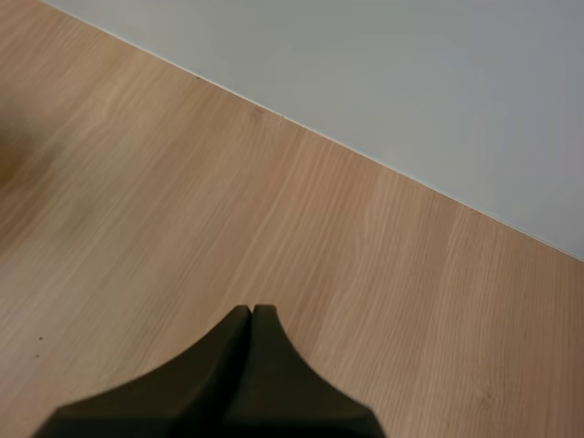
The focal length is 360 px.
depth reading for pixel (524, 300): 32.0 cm.
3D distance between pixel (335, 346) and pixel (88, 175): 24.1 cm.
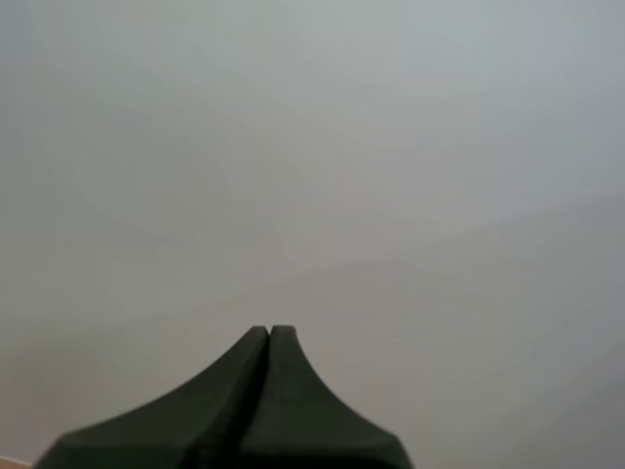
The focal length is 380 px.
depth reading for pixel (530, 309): 33.4 cm.
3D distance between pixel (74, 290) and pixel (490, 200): 36.2 cm.
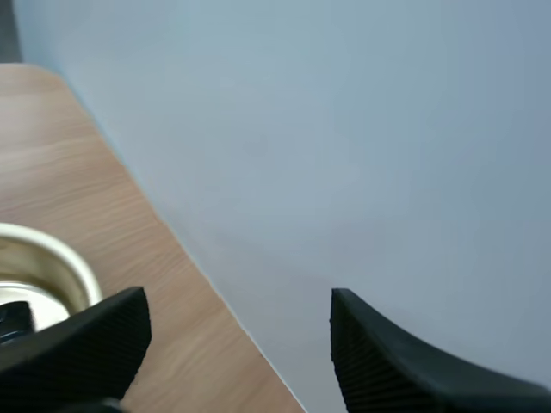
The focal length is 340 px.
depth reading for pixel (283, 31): 18.4 cm.
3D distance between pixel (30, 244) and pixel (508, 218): 32.4 cm.
